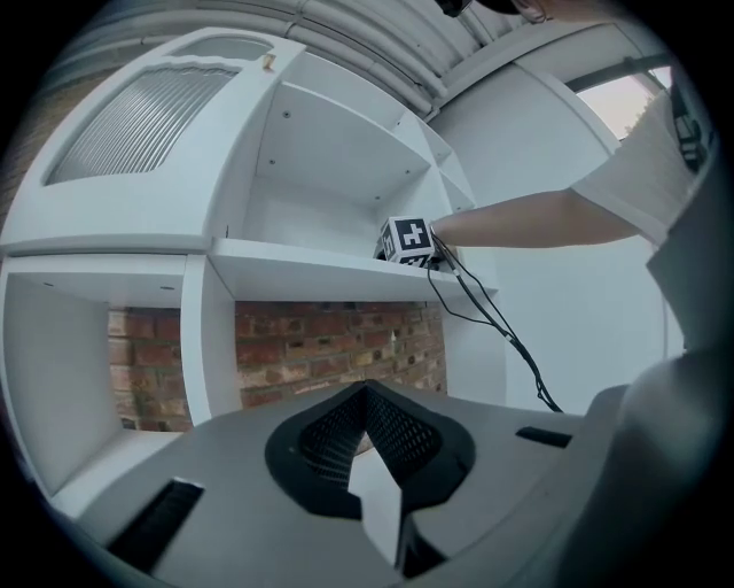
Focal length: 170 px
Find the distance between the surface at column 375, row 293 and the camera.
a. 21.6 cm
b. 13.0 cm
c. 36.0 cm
c.
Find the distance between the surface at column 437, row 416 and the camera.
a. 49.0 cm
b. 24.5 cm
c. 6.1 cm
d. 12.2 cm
c.
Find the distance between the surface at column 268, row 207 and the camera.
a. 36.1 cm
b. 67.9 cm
a.
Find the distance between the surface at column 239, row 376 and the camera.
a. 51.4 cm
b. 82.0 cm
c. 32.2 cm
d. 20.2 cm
c.
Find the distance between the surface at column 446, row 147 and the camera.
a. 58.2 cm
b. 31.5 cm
a.
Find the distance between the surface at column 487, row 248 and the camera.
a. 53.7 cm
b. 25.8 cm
a.
